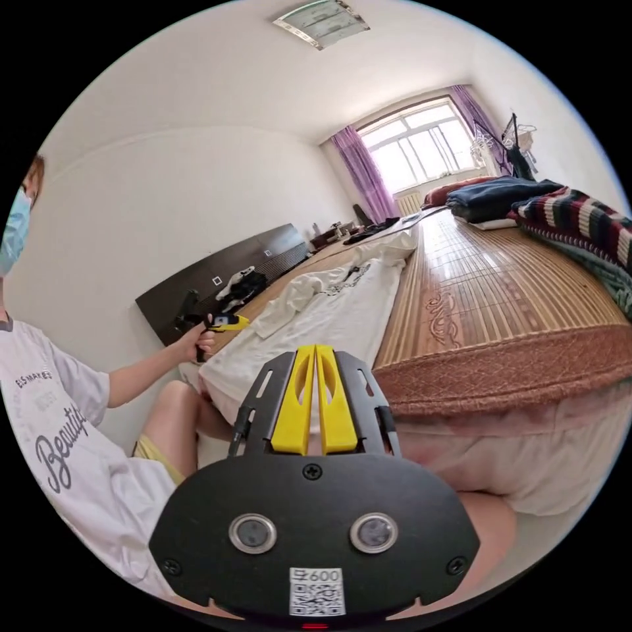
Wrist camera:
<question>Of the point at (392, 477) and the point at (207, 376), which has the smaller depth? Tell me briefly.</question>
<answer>the point at (392, 477)</answer>
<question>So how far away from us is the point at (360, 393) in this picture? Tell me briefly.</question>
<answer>It's about 7.8 cm away.</answer>
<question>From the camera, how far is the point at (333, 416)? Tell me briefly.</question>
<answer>The camera is 6.9 cm from the point at (333, 416).</answer>
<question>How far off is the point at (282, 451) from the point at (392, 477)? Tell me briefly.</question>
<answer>It comes to 3.8 cm.</answer>
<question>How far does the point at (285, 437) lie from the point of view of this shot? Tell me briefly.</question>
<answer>The depth is 6.0 cm.</answer>
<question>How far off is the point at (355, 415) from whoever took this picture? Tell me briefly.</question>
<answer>It's 6.9 cm away.</answer>
